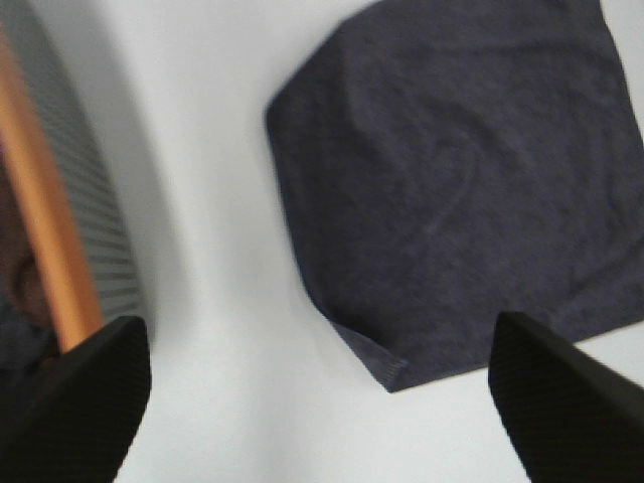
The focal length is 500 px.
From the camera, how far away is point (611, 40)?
0.47 m

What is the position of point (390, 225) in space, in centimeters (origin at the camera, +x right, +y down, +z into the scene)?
(6.1, 0.5, 42.7)

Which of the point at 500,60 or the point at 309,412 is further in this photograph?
the point at 500,60

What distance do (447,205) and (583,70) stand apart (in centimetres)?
18.2

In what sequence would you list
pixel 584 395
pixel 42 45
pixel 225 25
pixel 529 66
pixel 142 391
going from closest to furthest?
pixel 584 395
pixel 142 391
pixel 42 45
pixel 225 25
pixel 529 66

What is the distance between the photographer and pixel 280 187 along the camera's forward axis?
0.42 metres

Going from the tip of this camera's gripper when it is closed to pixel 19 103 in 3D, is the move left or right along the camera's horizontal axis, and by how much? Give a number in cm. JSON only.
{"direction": "left", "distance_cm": 13.4}

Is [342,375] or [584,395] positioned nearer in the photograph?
[584,395]

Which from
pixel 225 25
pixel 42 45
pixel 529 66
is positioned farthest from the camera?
pixel 529 66

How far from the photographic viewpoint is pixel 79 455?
0.09 m

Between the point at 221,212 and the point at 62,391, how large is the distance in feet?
1.09

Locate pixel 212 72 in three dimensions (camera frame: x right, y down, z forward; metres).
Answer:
(-0.091, -0.124, 0.421)

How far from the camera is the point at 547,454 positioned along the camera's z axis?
9.7 cm

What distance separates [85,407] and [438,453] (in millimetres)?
389

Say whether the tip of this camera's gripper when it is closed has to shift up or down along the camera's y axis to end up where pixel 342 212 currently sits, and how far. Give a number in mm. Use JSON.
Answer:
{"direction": "up", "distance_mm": 37}

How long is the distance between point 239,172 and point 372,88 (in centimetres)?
13.6

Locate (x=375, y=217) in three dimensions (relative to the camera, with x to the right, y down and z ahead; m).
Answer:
(0.048, -0.001, 0.427)

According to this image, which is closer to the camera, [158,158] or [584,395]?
[584,395]

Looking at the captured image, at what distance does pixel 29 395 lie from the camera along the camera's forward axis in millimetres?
82

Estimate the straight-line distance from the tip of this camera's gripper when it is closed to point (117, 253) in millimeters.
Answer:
262

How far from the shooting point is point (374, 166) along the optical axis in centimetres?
42.8

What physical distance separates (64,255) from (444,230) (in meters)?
0.31

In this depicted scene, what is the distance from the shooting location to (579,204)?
448 mm

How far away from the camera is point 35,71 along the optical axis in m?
0.31

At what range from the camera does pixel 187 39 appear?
42.1 cm

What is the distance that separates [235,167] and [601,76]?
344mm

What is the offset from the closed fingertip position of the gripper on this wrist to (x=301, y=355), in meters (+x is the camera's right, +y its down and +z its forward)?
(-0.015, 0.081, 0.290)
